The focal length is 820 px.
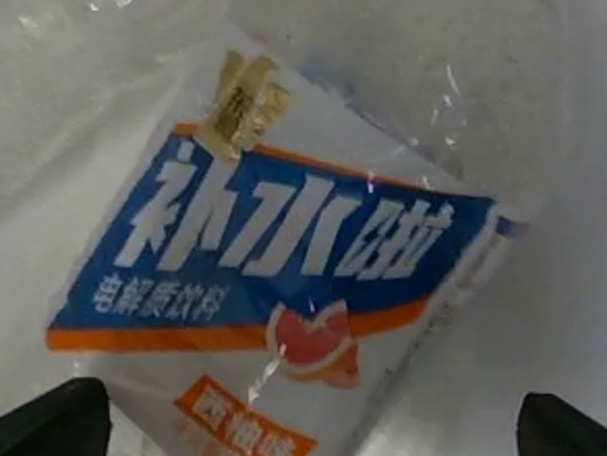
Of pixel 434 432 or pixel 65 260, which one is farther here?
pixel 65 260

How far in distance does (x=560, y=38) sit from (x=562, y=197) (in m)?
0.035

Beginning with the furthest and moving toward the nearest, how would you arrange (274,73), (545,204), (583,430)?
(545,204) → (274,73) → (583,430)

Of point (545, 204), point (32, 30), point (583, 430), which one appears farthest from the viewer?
point (32, 30)

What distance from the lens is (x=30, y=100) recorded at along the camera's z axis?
8.68 inches

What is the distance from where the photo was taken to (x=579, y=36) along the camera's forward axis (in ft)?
0.592

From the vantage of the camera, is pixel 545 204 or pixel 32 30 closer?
pixel 545 204

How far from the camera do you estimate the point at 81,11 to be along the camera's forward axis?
0.705 feet

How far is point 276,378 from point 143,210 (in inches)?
1.54

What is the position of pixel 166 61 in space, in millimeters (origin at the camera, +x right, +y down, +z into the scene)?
(-34, -41, 209)

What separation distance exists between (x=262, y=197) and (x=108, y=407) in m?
0.052

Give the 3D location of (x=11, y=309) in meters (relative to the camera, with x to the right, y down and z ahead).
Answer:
(-0.080, 0.023, 0.225)

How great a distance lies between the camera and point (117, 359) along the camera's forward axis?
156mm

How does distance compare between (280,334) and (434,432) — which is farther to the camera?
(434,432)

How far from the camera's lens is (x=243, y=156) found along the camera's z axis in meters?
0.141

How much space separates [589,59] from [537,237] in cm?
4.0

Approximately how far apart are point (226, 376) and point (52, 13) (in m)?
0.117

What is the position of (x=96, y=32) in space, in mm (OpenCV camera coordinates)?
(-52, -49, 214)

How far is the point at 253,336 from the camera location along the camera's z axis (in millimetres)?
146

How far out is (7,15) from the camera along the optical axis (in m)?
0.221

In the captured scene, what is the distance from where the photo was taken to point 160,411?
15.6cm

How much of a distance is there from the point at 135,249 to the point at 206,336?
21 millimetres

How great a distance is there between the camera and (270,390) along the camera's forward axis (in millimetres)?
149
